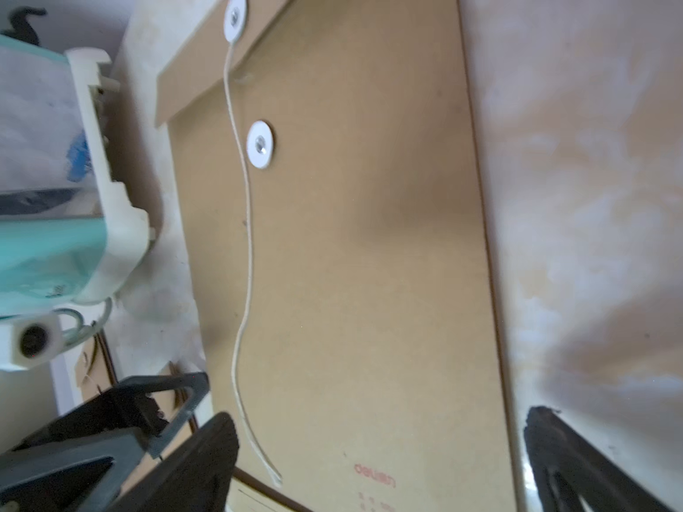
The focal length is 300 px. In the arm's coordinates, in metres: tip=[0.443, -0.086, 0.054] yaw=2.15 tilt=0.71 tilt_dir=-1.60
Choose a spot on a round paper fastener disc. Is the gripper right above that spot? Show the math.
Round paper fastener disc: at (261, 141)
Going straight down, the gripper lands at: (430, 381)
Offset right in the image ≈ -0.104 m
Offset up in the image ≈ 0.105 m
Image right, in the arm's axes = (cos(yaw), sin(yaw)) = (cos(2.15), sin(2.15)) = (-0.547, 0.837)
Image up, in the arm's axes = (-sin(yaw), cos(yaw)) = (-0.837, -0.547)
Move = offset right · image right + offset up · image up = -0.104 · (-0.547, 0.837) + 0.105 · (-0.837, -0.547) = (-0.031, -0.144) m
Goal = tip + move = (0.443, -0.086) + (-0.031, -0.144) = (0.412, -0.230) m
Distance to move = √((-0.031)² + (-0.144)²) = 0.147 m
Lined up (within 0.02 m)? 0.147 ≥ 0.02, so no
